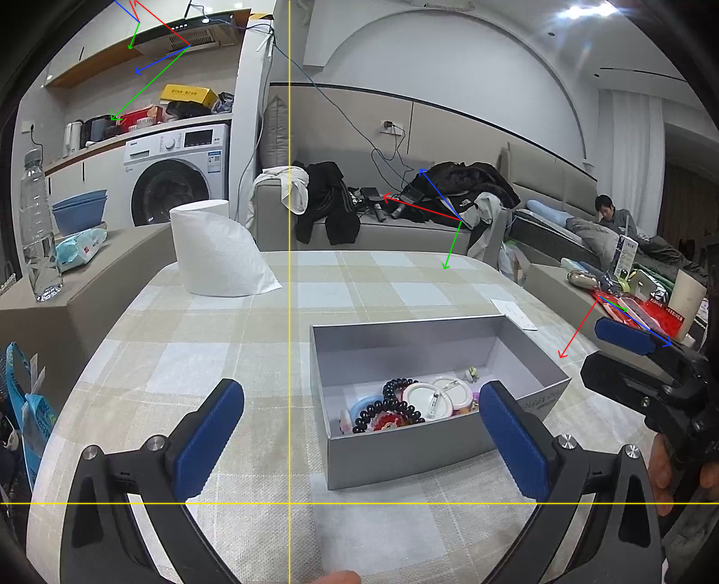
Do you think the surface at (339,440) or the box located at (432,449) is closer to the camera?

the surface at (339,440)

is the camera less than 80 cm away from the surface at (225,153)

no

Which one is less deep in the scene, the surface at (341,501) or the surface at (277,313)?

the surface at (341,501)

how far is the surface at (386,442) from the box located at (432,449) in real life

4 cm

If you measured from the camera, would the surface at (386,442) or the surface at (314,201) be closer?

the surface at (386,442)

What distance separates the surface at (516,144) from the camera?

174 cm

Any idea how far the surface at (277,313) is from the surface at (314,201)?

100 cm

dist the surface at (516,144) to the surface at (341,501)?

253 cm

